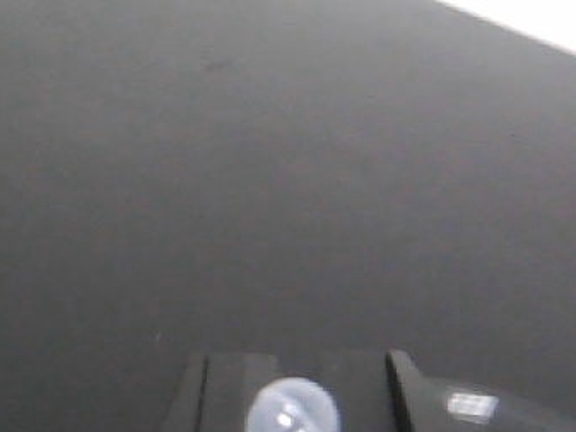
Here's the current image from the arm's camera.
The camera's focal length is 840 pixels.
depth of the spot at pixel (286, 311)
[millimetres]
325 mm
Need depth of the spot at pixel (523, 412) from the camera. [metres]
0.306 m
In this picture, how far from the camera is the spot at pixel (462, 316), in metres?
0.349 m
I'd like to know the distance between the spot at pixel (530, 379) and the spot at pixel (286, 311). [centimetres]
9.7 cm
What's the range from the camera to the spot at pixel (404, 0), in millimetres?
687 mm
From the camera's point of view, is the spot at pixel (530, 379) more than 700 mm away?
No
